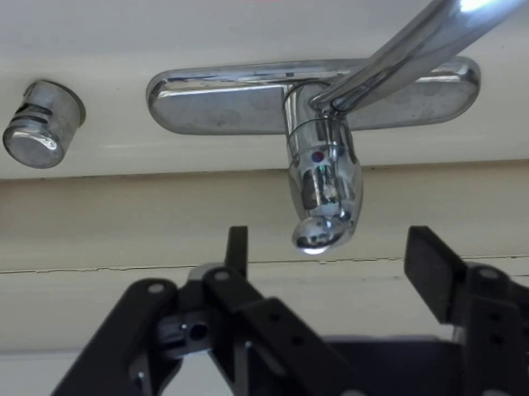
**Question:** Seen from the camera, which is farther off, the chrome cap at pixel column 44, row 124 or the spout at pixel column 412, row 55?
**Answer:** chrome cap

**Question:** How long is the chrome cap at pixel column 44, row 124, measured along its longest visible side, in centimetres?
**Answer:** 6.6

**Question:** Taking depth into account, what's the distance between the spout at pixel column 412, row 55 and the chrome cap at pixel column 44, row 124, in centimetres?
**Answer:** 24.1

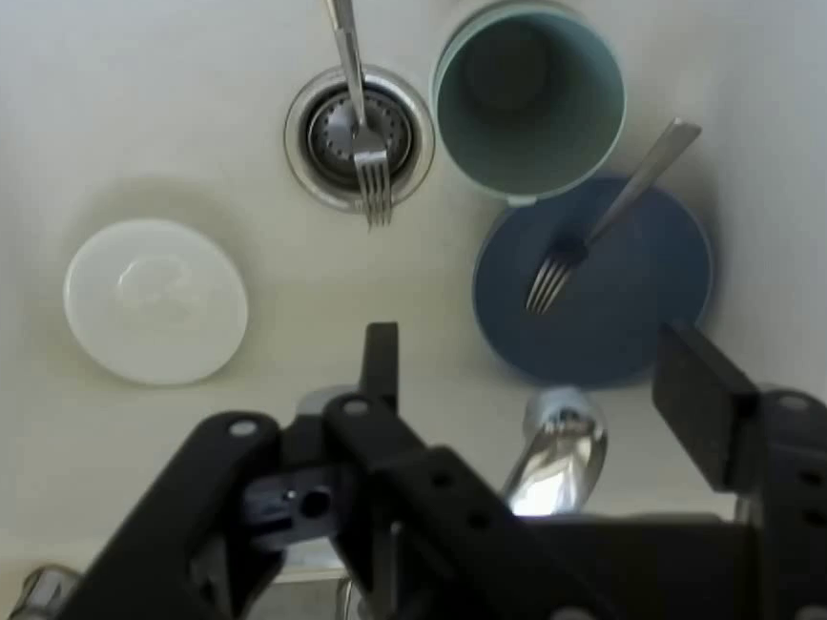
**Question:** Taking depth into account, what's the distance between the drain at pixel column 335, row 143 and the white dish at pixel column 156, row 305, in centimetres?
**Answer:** 18.5

